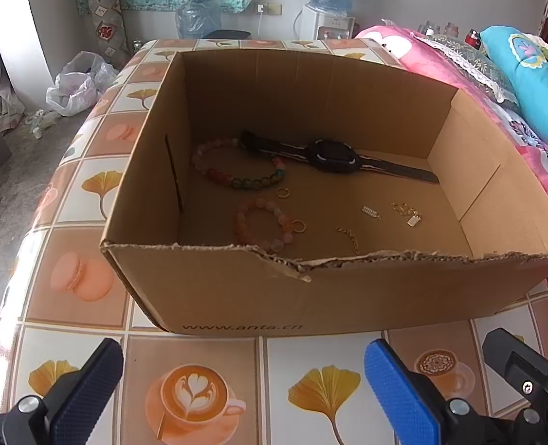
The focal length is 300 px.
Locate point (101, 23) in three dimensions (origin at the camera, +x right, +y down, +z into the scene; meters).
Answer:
(-0.945, -1.228, 1.255)

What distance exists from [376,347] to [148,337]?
160 mm

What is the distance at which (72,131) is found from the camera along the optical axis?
1132mm

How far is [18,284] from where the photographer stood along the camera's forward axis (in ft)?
0.63

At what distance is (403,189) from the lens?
310 mm

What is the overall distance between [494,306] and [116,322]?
30.8 centimetres

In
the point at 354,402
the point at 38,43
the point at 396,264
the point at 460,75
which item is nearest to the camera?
the point at 396,264

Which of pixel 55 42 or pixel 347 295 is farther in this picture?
pixel 55 42

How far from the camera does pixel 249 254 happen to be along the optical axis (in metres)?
0.11

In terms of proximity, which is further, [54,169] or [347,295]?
[54,169]

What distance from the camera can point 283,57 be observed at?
257 mm

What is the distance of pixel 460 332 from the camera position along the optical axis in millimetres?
214

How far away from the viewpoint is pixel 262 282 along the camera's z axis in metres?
0.13

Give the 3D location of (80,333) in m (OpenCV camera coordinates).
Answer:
(-0.144, 0.080, 0.178)

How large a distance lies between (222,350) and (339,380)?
3.35 inches

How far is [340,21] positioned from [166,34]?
3.589ft

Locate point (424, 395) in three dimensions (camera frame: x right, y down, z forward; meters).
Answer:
(0.045, 0.047, 0.068)

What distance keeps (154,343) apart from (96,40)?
1952 mm

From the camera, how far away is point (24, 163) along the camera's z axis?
992 mm

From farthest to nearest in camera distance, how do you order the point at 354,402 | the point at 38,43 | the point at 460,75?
1. the point at 38,43
2. the point at 460,75
3. the point at 354,402

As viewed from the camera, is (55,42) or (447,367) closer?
(447,367)

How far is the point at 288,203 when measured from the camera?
27.6cm

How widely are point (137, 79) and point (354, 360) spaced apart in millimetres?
508
